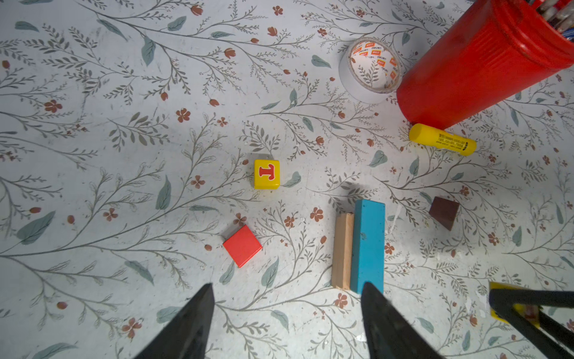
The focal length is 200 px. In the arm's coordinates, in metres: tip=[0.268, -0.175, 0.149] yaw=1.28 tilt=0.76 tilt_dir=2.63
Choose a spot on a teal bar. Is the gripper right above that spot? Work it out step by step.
Teal bar: at (367, 261)
Going straight down, the gripper lands at: (259, 264)
Error right in the picture: about 0.106 m
Error up in the picture: about 0.004 m
Picture right, in the arm's axes = (cos(yaw), sin(yaw)) = (cos(1.28), sin(1.28)) = (0.287, 0.958)
Picture up, in the arm's axes = (-sin(yaw), cos(yaw)) = (-0.958, 0.287)
Move = error right * picture right + error up * picture up = 0.106 * (0.287, 0.958) + 0.004 * (-0.958, 0.287) = (0.027, 0.103) m
Goal = tip + move = (0.268, -0.175) + (0.027, 0.103) = (0.295, -0.072) m
Distance to move = sqrt(0.027^2 + 0.103^2) = 0.106 m
Lined up (within 0.02 m)? 0.106 >= 0.02, so no
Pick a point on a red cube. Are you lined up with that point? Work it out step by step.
Red cube: at (242, 244)
Going straight down, the gripper lands at: (259, 264)
Error right in the picture: about -0.020 m
Error up in the picture: about 0.020 m
Picture right, in the arm's axes = (cos(yaw), sin(yaw)) = (cos(1.28), sin(1.28)) = (0.287, 0.958)
Picture up, in the arm's axes = (-sin(yaw), cos(yaw)) = (-0.958, 0.287)
Move = error right * picture right + error up * picture up = -0.020 * (0.287, 0.958) + 0.020 * (-0.958, 0.287) = (-0.025, -0.013) m
Goal = tip + move = (0.268, -0.175) + (-0.025, -0.013) = (0.243, -0.188) m
Distance to move = sqrt((-0.025)^2 + (-0.013)^2) = 0.028 m
Lined up (within 0.02 m)? 0.028 >= 0.02, so no
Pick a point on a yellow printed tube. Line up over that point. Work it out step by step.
Yellow printed tube: at (425, 135)
Going straight down, the gripper lands at: (259, 264)
Error right in the picture: about 0.229 m
Error up in the picture: about 0.157 m
Picture right, in the arm's axes = (cos(yaw), sin(yaw)) = (cos(1.28), sin(1.28)) = (0.287, 0.958)
Picture up, in the arm's axes = (-sin(yaw), cos(yaw)) = (-0.958, 0.287)
Move = error right * picture right + error up * picture up = 0.229 * (0.287, 0.958) + 0.157 * (-0.958, 0.287) = (-0.085, 0.264) m
Goal = tip + move = (0.268, -0.175) + (-0.085, 0.264) = (0.183, 0.089) m
Distance to move = sqrt((-0.085)^2 + 0.264^2) = 0.277 m
Already lined up (within 0.02 m)? 0.277 >= 0.02, so no
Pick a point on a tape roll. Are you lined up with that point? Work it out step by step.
Tape roll: at (369, 69)
Going straight down, the gripper lands at: (259, 264)
Error right in the picture: about 0.168 m
Error up in the picture: about 0.270 m
Picture right, in the arm's axes = (cos(yaw), sin(yaw)) = (cos(1.28), sin(1.28)) = (0.287, 0.958)
Picture up, in the arm's axes = (-sin(yaw), cos(yaw)) = (-0.958, 0.287)
Move = error right * picture right + error up * picture up = 0.168 * (0.287, 0.958) + 0.270 * (-0.958, 0.287) = (-0.210, 0.238) m
Goal = tip + move = (0.268, -0.175) + (-0.210, 0.238) = (0.058, 0.063) m
Distance to move = sqrt((-0.210)^2 + 0.238^2) = 0.317 m
Lined up (within 0.02 m)? 0.317 >= 0.02, so no
